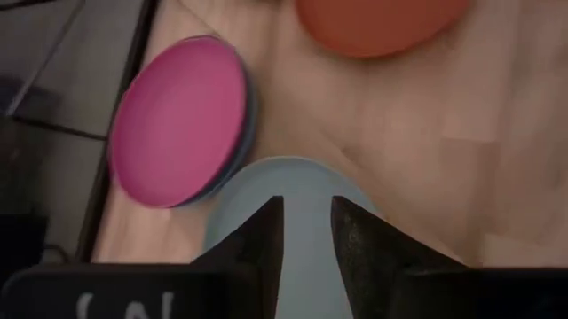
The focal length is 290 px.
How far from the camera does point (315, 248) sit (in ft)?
0.868

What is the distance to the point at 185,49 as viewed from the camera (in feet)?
1.073

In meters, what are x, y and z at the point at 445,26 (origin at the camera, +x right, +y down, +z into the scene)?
(0.157, -0.134, 0.280)

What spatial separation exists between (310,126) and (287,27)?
16.6 centimetres

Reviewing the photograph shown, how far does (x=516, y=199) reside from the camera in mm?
240

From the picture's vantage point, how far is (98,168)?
46.2 cm

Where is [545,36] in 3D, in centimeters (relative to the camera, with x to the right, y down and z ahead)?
(22.6, -11.0, 24.9)

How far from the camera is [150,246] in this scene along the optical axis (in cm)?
40.6

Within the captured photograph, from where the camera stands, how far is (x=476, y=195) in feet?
0.829

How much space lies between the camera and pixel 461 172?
260 millimetres

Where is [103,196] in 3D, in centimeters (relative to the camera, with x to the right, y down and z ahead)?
(-29.7, 5.5, 46.3)

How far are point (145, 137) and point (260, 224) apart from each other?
0.300 meters

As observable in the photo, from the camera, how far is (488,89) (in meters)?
0.261

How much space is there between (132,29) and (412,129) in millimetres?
493

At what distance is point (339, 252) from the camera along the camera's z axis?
3.72 inches

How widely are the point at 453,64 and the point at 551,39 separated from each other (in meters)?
0.074

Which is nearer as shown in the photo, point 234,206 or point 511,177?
point 511,177

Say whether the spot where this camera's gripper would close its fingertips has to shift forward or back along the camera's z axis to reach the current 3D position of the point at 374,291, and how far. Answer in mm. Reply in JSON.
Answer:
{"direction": "back", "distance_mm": 41}

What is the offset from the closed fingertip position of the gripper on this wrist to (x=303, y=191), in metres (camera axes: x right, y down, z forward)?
(0.007, 0.009, 0.168)

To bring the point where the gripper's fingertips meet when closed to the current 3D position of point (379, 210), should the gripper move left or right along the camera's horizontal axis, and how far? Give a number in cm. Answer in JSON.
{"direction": "right", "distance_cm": 6.8}

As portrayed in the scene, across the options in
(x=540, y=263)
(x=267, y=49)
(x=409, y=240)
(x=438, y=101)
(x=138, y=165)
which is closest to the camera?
(x=409, y=240)

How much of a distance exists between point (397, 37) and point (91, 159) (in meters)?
0.489

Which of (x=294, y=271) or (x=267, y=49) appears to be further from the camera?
(x=267, y=49)

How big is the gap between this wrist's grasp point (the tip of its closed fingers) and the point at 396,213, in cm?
15.2

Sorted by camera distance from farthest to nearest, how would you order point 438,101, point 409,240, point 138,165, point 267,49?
point 267,49, point 138,165, point 438,101, point 409,240

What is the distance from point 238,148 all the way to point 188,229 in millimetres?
117

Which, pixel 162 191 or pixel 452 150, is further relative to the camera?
pixel 162 191
